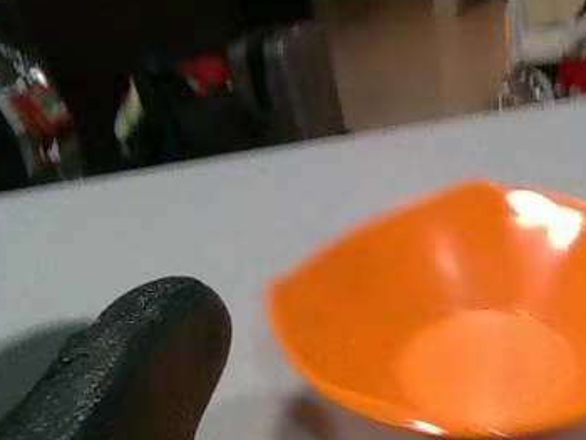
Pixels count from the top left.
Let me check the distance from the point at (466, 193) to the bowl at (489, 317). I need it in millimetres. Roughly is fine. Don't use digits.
Seventy-four millimetres.
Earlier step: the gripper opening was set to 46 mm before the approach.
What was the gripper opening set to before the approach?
It was set to 46 mm.
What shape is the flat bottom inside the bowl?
It looks round.
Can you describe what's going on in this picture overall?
A glossy orange bowl sits on a pale tabletop, with a dark gripper finger reaching in from the lower left. Beyond the table's edge, the background is dim and blurry, with assorted items including some red ones.
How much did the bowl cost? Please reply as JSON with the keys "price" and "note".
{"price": null, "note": "The photo doesn't show what the bowl cost, so I can't tell."}
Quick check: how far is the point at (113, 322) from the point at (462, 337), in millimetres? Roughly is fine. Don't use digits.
Two hundred ninety-eight millimetres.
